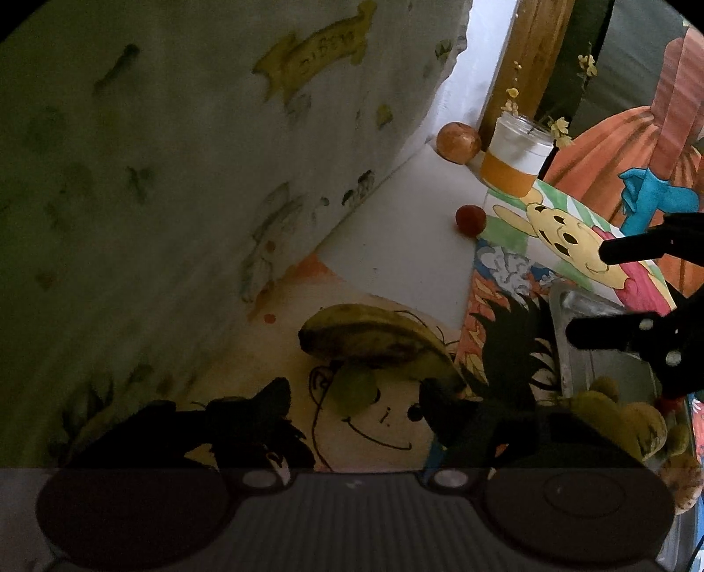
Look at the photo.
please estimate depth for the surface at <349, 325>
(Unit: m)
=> 0.150
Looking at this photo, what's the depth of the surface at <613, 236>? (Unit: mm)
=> 408
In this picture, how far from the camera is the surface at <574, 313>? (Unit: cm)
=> 26.6
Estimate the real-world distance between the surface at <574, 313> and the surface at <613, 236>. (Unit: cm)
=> 28.6
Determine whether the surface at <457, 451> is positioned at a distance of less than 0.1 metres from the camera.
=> yes
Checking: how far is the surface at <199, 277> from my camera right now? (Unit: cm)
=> 9.8
